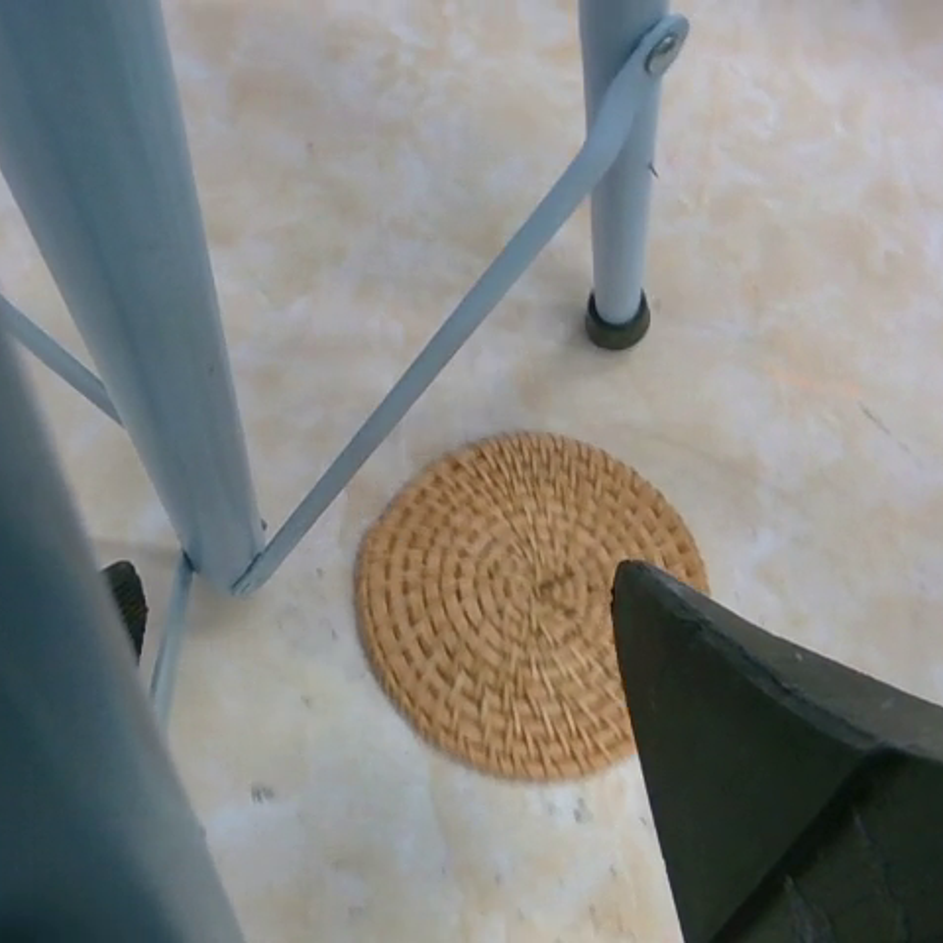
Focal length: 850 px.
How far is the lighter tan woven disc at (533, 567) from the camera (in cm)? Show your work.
Actual size ≈ 9.9 cm
Opposite edges: (450, 752), (588, 446)
Apparent size = √((588 − 450)² + (752 − 446)²) = 336 px
Distance = focal length × actual size / apparent size = 850 × 9.9 / 336 = 25.0 cm
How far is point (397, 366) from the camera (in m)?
0.270
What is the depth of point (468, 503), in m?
0.248
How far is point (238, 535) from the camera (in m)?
0.200
